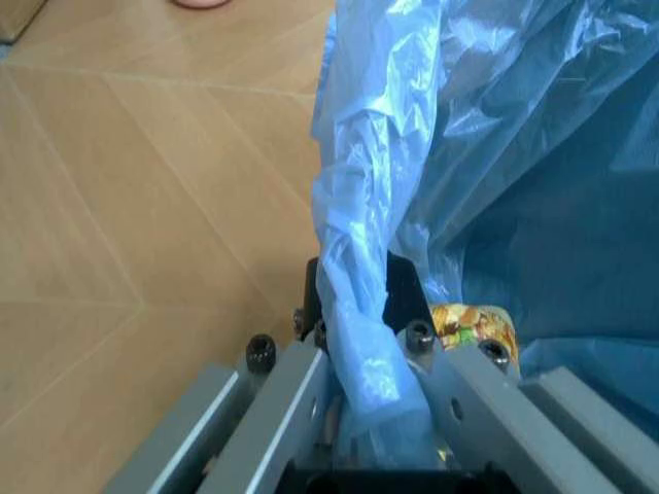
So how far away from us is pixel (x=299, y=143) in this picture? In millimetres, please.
Approximately 671 millimetres.

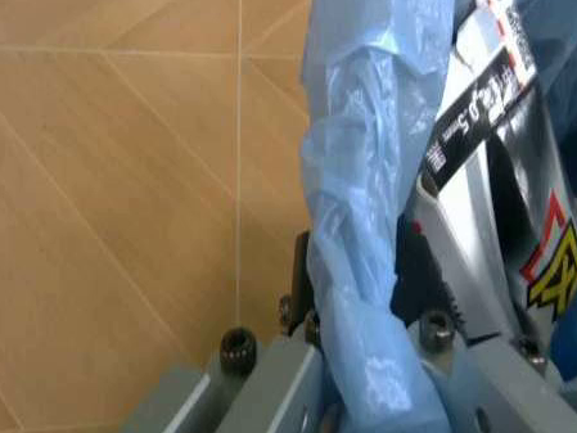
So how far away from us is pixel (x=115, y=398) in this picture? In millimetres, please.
Approximately 433 millimetres.

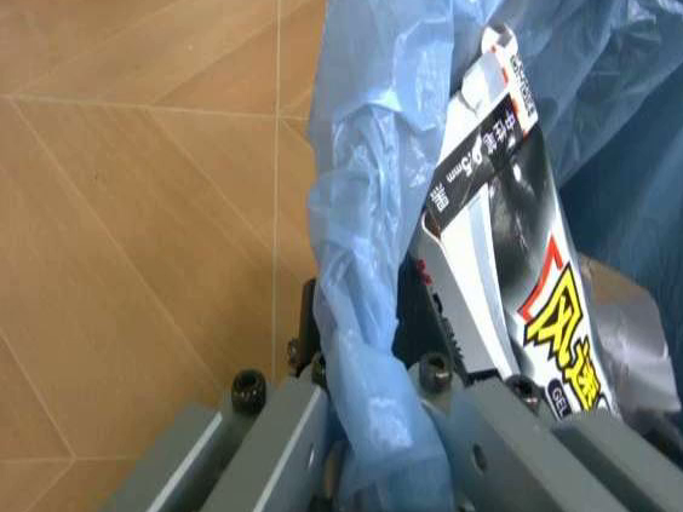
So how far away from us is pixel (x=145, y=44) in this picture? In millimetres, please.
Approximately 662 millimetres.

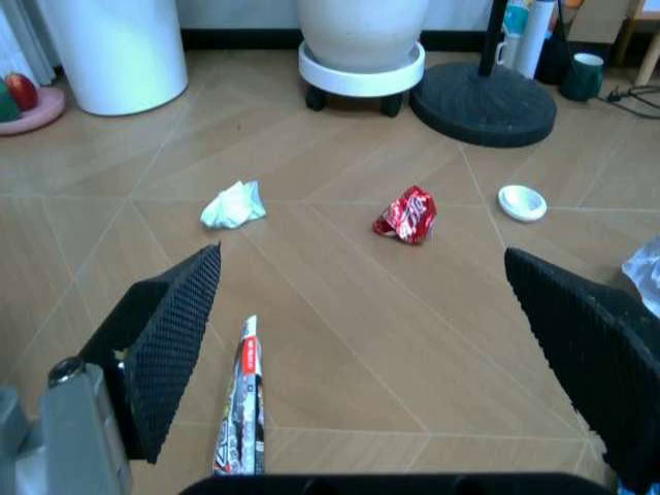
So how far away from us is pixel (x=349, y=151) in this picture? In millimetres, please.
Approximately 868 millimetres.

